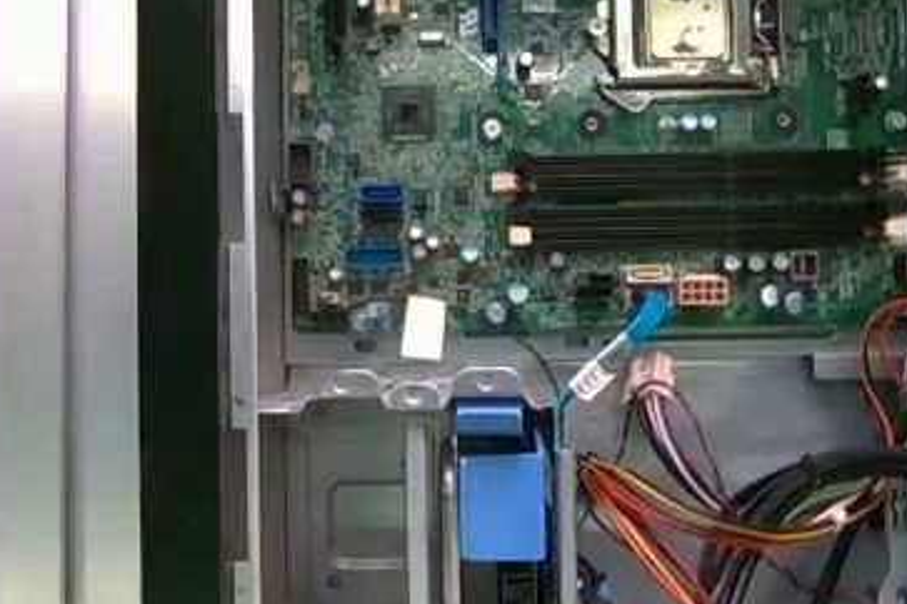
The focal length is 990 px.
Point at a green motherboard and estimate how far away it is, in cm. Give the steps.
Position in the image: (598, 23)
Edge pixels: (290, 33), (904, 25)
Size in the image = sqrt((904 - 290)^2 + (33 - 25)^2) = 614 px
Real size: about 24.2 cm
Distance = focal length * real size / size in the image = 990 * 24.2 / 614 = 39.0 cm
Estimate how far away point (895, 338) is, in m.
0.382
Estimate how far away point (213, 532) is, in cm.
23.1
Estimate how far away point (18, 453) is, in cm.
40.8
